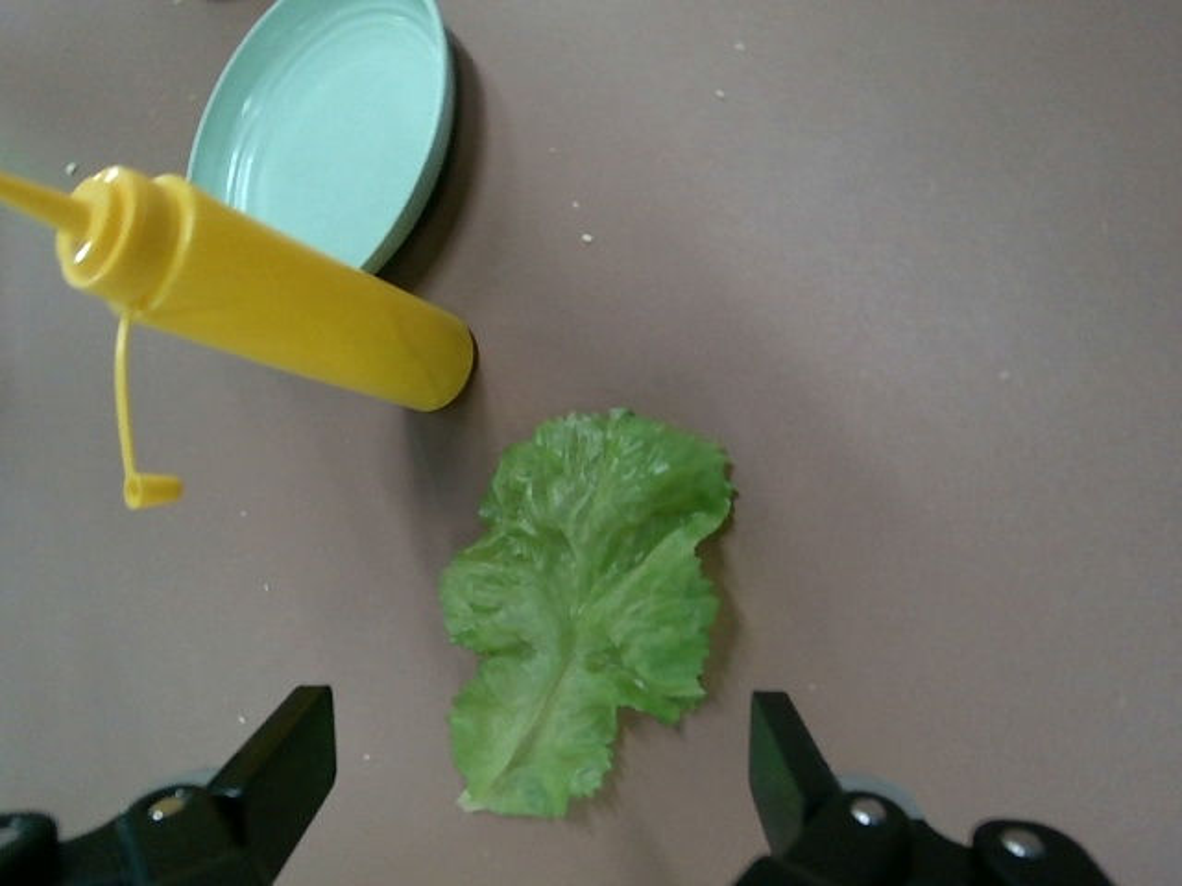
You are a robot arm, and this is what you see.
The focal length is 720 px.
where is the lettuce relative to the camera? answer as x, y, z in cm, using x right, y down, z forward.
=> (-0.4, 5.7, 26.2)
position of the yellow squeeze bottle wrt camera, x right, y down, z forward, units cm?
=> (-11.9, -5.2, 20.7)
